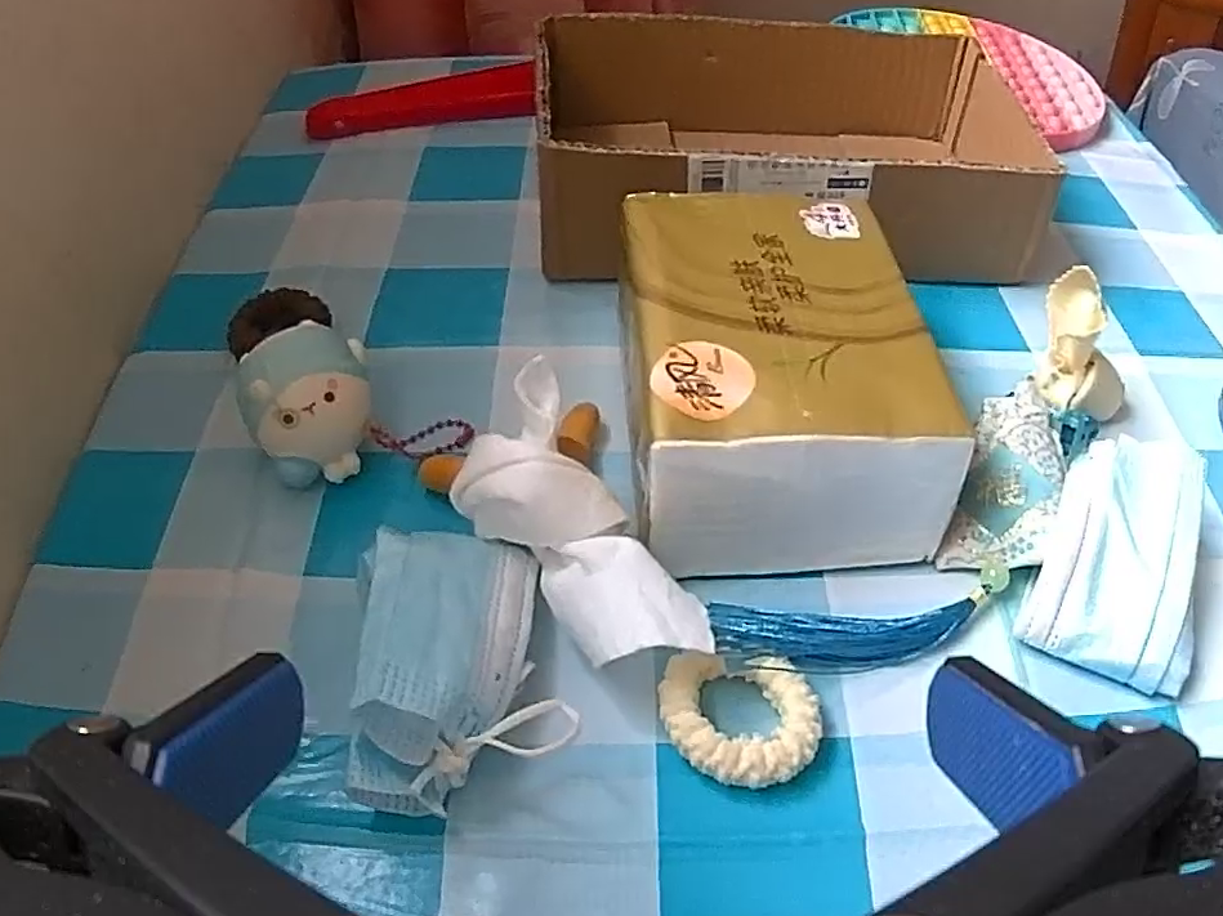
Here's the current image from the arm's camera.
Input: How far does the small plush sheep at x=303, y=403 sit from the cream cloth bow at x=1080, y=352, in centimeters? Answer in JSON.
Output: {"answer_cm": 27.8}
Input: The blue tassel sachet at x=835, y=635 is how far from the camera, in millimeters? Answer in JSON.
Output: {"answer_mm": 278}
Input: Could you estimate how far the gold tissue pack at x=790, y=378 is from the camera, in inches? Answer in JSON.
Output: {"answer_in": 10.9}
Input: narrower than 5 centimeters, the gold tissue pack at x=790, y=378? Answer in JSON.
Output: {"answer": false}
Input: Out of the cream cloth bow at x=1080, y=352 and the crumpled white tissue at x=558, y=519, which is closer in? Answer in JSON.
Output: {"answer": "crumpled white tissue"}
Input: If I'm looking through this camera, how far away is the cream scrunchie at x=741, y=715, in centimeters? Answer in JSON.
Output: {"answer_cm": 26.6}
